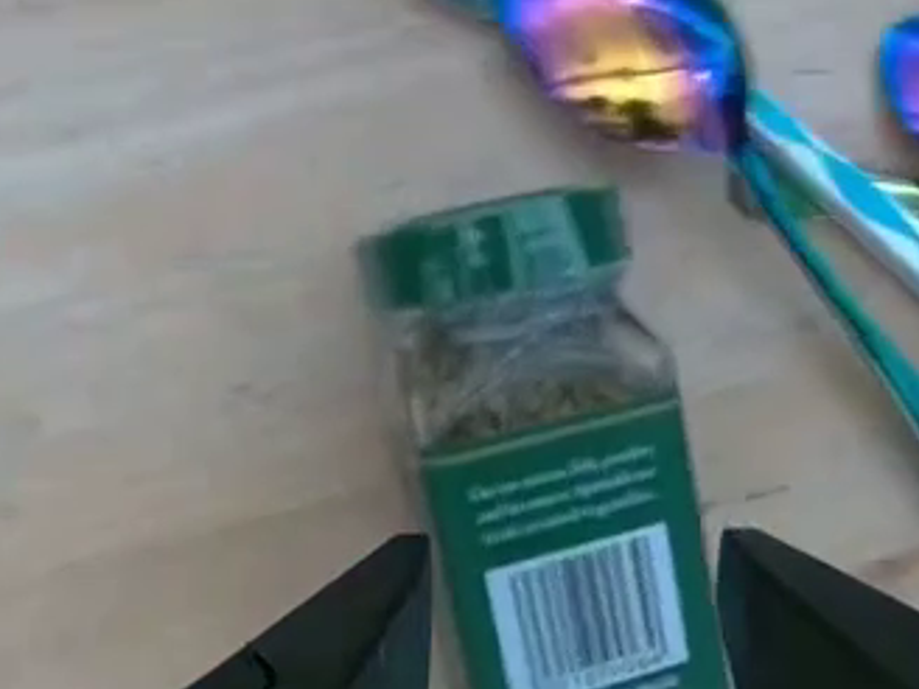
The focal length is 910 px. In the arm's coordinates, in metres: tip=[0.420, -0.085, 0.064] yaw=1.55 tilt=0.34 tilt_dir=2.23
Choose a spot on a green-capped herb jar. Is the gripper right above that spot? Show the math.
Green-capped herb jar: at (558, 533)
Going straight down, the gripper lands at: (506, 506)
Error right in the picture ≈ 0.008 m
Error up in the picture ≈ -0.005 m
Picture right, in the arm's axes = (cos(yaw), sin(yaw)) = (cos(1.55), sin(1.55)) = (0.021, 1.000)
Picture up, in the arm's axes = (-sin(yaw), cos(yaw)) = (-1.000, 0.021)
Move = error right · picture right + error up · picture up = 0.008 · (0.021, 1.000) + (-0.005) · (-1.000, 0.021) = (0.005, 0.008) m
New position = tip + move = (0.420, -0.085) + (0.005, 0.008) = (0.425, -0.077) m
Length of the move = √(0.005² + 0.008²) = 0.009 m
Lined up (within 0.02 m)? 0.009 < 0.02, so yes
